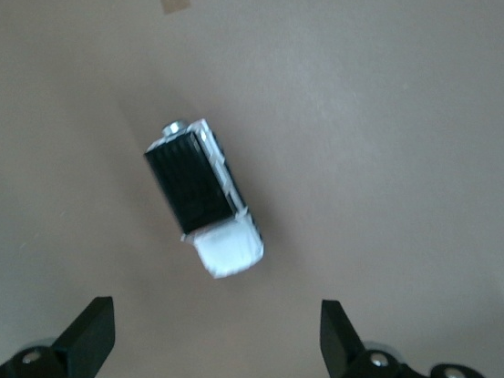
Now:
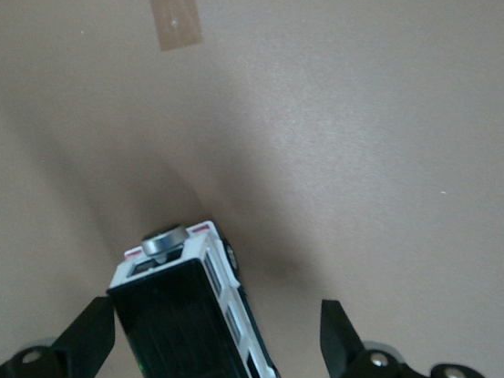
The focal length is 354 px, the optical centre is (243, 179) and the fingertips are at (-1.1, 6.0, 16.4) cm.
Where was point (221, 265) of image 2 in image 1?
[210, 141]
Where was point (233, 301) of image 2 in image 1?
[218, 164]
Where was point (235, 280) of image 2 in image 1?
[222, 158]
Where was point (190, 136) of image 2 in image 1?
[187, 66]
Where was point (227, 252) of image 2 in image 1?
[215, 140]
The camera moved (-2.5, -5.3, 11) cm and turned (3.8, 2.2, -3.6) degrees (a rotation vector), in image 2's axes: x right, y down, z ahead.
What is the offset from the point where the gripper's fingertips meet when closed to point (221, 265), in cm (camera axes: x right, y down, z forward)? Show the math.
Same point in image 1: (210, 141)
Lens distortion: small
Without the rotation = (210, 141) rotated by (-3.8, -2.2, 3.6) degrees = (198, 162)
Parallax in y = 162 − 265 = -103 px
Pixels from centre = 162 − 179 = -17 px
Depth = (focal length × move down − pixels from centre × move ahead) ÷ parallax = (354 × (-5.3) − (-17) × 11) ÷ (-103) = (-1876.2 − (-187)) ÷ (-103) = -1689.2 ÷ (-103) = 16.4 cm
Right of the camera = (x − centre x) × depth ÷ focal length = (221 − 243) × 16.4 ÷ 354 = -1.0 cm
Down from the camera = (y − centre y) × depth ÷ focal length = (265 − 179) × 16.4 ÷ 354 = 4.0 cm
From the fingertips = (right, down, depth) − fingertips = (-1.0, 4.0, 16.4) − (-1.1, 6.0, 16.4) = (0.1, -2.0, 0.0) cm
Is that point where the fingertips would close? no
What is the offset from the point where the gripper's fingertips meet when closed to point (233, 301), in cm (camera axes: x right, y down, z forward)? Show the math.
Same point in image 1: (218, 164)
Lens distortion: small
Without the rotation = (218, 164) rotated by (-3.8, -2.2, 3.6) degrees = (205, 185)
Parallax in y = 185 − 301 = -116 px
Pixels from centre = 185 − 179 = 6 px
Depth = (focal length × move down − pixels from centre × move ahead) ÷ parallax = (354 × (-5.3) − 6 × 11) ÷ (-116) = (-1876.2 − 66) ÷ (-116) = -1942.2 ÷ (-116) = 16.7 cm
Right of the camera = (x − centre x) × depth ÷ focal length = (233 − 243) × 16.7 ÷ 354 = -0.5 cm
Down from the camera = (y − centre y) × depth ÷ focal length = (301 − 179) × 16.7 ÷ 354 = 5.8 cm
From the fingertips = (right, down, depth) − fingertips = (-0.5, 5.8, 16.7) − (-1.1, 6.0, 16.4) = (0.6, -0.2, 0.3) cm
Is that point where the fingertips would close? yes
